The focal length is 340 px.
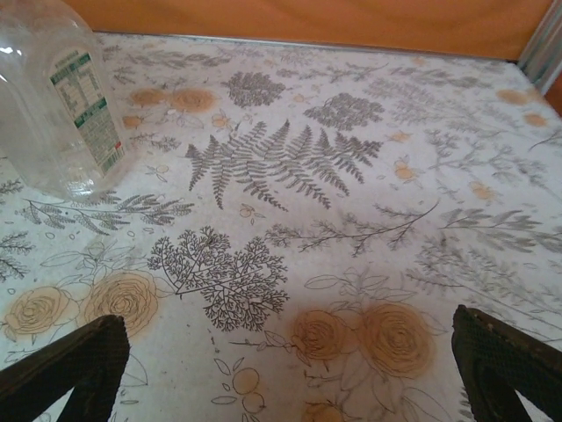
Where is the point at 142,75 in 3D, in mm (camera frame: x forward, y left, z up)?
(326, 134, 134)

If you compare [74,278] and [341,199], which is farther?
[341,199]

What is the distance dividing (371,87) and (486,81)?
0.437 feet

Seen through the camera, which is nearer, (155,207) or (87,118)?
(87,118)

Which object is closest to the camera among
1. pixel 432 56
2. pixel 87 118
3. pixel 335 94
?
pixel 87 118

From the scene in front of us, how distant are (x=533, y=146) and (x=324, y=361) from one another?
268 mm

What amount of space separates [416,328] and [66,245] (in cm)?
20.4

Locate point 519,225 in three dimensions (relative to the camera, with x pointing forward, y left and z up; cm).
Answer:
(23.3, -16.3, -0.8)

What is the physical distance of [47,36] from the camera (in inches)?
6.22

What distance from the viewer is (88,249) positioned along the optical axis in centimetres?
20.0

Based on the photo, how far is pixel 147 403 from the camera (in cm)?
15.1

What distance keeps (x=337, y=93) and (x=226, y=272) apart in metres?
0.22

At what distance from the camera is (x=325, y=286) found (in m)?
0.19

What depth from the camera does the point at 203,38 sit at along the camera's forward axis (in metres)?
0.40

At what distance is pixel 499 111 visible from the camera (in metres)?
0.33

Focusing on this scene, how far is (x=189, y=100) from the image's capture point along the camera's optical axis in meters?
0.30

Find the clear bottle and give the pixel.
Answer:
[61, 97]

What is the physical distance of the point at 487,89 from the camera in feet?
1.16
